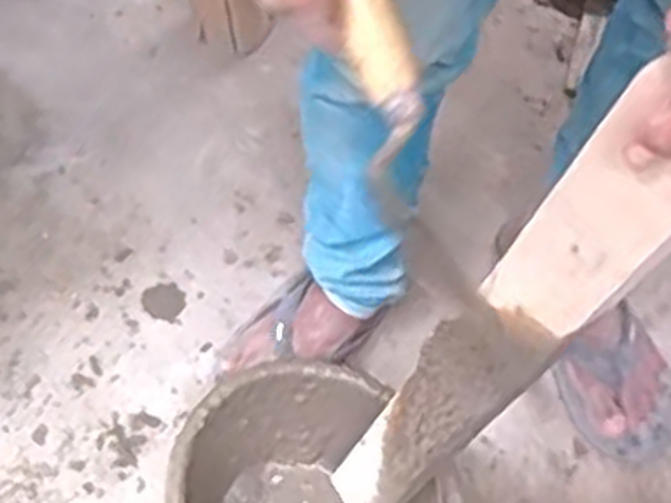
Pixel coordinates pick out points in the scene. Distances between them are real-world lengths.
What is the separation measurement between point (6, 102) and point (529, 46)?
2.007ft

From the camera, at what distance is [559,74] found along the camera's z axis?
48.06 inches

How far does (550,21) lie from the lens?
1244 millimetres

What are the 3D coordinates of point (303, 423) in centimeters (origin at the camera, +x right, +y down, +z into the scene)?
(-2.8, 14.9, 88.9)

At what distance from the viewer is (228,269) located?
3.429ft

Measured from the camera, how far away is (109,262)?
1.02 metres

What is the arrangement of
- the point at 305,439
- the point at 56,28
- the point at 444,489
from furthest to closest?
the point at 56,28
the point at 305,439
the point at 444,489

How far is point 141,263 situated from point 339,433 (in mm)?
272

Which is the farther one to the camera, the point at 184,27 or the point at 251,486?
the point at 184,27

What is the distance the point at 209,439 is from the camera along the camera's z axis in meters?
0.83

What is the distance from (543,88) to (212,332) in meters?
0.50

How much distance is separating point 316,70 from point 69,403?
411mm

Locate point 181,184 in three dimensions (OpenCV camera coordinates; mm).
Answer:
(-164, -71, 1078)

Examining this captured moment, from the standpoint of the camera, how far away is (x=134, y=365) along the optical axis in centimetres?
97.6

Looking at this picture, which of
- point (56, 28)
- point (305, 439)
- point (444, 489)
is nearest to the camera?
point (444, 489)

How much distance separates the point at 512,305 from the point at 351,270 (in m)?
0.36

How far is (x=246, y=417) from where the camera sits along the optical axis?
0.85 m

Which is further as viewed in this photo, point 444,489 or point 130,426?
point 130,426

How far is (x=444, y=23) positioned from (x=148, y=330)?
484 millimetres

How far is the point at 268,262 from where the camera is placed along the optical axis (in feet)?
3.46

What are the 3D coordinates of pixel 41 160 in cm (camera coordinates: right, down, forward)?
(-31.3, -9.7, 106.0)

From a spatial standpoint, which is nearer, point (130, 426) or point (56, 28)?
point (130, 426)

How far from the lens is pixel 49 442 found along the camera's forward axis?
3.046ft
